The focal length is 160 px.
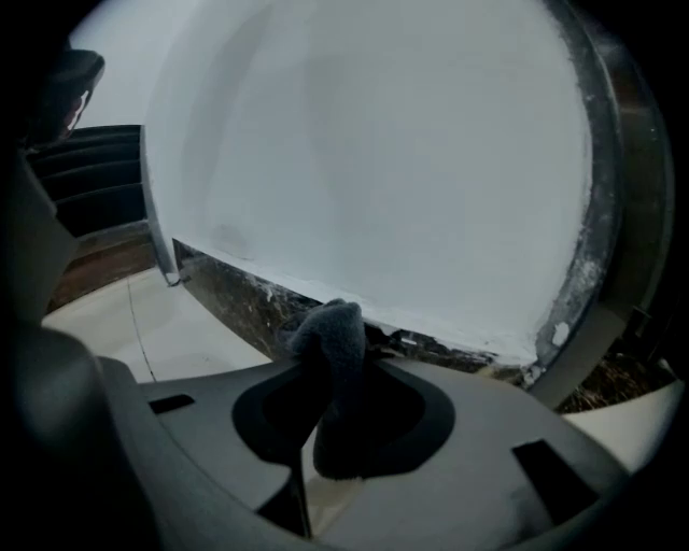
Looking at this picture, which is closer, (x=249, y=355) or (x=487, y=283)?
(x=487, y=283)

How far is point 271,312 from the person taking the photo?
0.506ft

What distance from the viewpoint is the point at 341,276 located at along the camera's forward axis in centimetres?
12.5

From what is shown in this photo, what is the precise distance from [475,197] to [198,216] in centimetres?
33.2

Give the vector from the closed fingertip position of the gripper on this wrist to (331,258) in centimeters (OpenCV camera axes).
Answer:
(-0.5, -6.2, 1.8)

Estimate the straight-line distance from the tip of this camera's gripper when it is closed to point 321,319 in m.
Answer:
0.029

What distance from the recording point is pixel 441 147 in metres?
0.077

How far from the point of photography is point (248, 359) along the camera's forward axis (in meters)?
0.191

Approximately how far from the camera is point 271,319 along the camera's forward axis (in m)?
0.157

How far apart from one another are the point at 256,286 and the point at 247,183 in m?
0.108

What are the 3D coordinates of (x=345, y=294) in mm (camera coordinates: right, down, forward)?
(-1, 19, 126)

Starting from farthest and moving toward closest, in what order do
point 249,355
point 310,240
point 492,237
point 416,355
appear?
1. point 249,355
2. point 310,240
3. point 416,355
4. point 492,237

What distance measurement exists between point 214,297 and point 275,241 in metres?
0.169

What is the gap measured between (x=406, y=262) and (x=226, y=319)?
26.1 centimetres

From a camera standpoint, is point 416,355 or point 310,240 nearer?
point 416,355

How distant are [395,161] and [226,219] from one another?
191mm

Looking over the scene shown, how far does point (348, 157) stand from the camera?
0.327ft

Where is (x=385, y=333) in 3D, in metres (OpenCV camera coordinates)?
(0.028, 0.045, 0.110)

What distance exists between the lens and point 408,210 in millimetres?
96

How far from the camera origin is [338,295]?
12.6 cm

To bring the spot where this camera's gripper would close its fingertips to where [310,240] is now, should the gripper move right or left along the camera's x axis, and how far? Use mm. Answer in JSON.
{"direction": "left", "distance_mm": 22}

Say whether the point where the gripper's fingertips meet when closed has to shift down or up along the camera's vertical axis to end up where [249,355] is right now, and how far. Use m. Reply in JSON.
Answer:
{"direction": "down", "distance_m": 0.069}

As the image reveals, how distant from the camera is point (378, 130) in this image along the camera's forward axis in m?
0.087

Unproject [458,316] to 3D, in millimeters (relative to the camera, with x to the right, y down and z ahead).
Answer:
(79, 33, 99)

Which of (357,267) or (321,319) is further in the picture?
(357,267)

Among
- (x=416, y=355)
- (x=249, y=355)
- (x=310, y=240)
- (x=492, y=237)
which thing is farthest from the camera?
(x=249, y=355)

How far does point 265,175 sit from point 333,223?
0.085 meters
